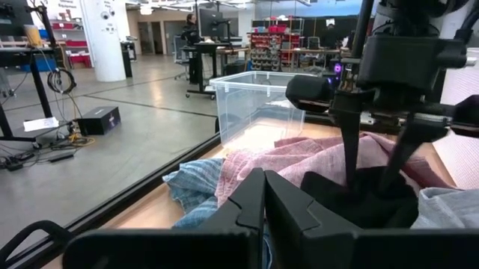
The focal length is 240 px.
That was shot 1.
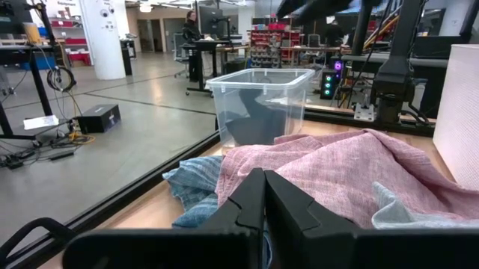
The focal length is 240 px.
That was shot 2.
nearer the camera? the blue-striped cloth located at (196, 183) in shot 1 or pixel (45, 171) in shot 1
The blue-striped cloth located at (196, 183) in shot 1
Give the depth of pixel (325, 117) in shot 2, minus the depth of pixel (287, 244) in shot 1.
0.64 m
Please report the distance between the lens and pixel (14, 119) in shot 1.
3.19 m
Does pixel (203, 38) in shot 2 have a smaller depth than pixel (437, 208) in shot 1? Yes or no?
No
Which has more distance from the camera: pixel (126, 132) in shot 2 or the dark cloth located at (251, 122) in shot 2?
Pixel (126, 132) in shot 2
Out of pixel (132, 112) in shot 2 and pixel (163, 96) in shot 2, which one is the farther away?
Pixel (163, 96) in shot 2
